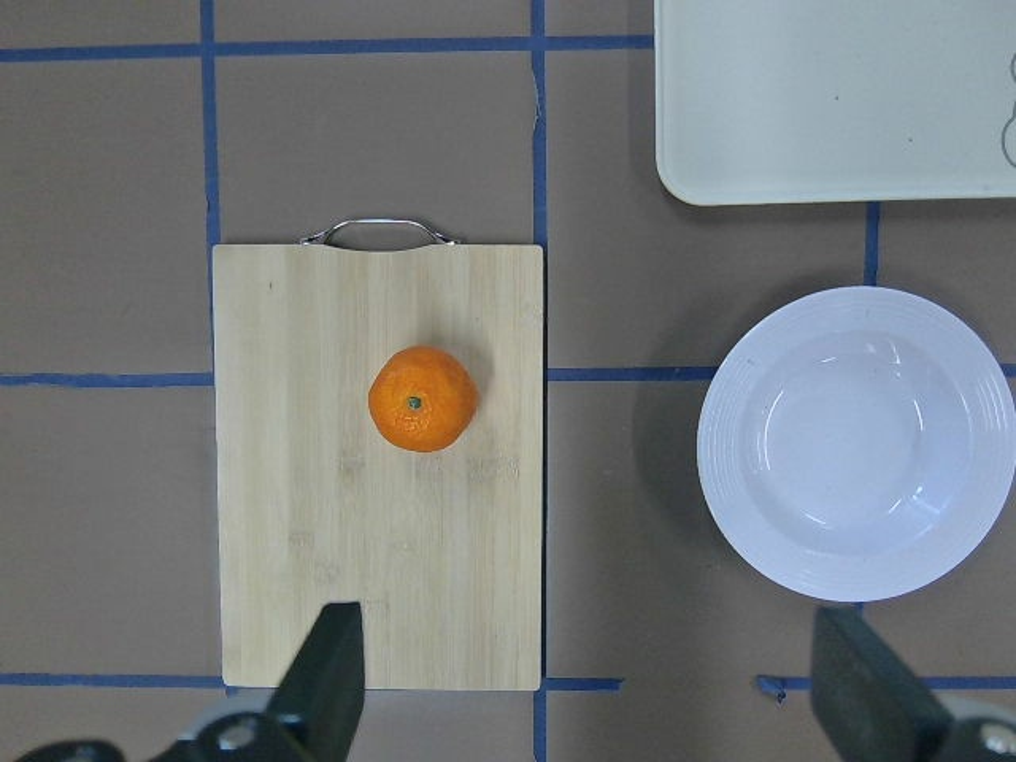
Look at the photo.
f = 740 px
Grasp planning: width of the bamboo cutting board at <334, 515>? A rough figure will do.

For the bamboo cutting board at <334, 515>, the width is 24 cm.

